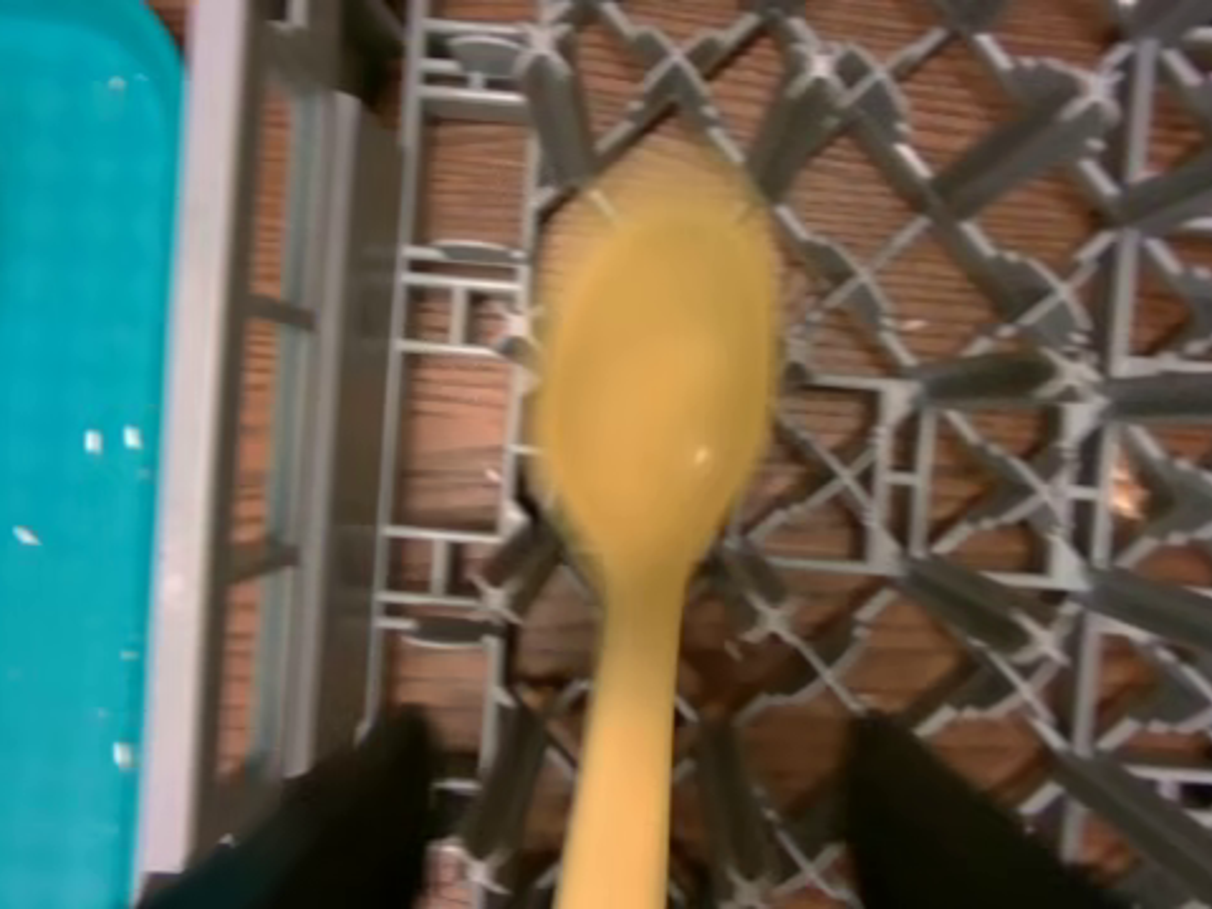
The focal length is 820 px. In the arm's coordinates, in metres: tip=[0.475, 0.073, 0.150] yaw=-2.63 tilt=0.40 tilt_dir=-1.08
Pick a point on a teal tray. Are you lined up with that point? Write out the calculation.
Teal tray: at (6, 97)
Where the gripper would land: (634, 557)
Offset right in the picture ≈ -0.190 m
Offset up in the picture ≈ 0.137 m
Picture right, in the arm's axes = (cos(yaw), sin(yaw)) = (cos(-2.63), sin(-2.63)) = (-0.872, -0.490)
Picture up, in the arm's axes = (-sin(yaw), cos(yaw)) = (0.490, -0.872)
Move = offset right * picture right + offset up * picture up = -0.190 * (-0.872, -0.490) + 0.137 * (0.490, -0.872) = (0.233, -0.026) m
Target = tip + move = (0.475, 0.073) + (0.233, -0.026) = (0.708, 0.047) m
Length of the move = sqrt(0.233^2 + (-0.026)^2) = 0.234 m
Lined up (within 0.02 m)? 0.234 >= 0.02, so no
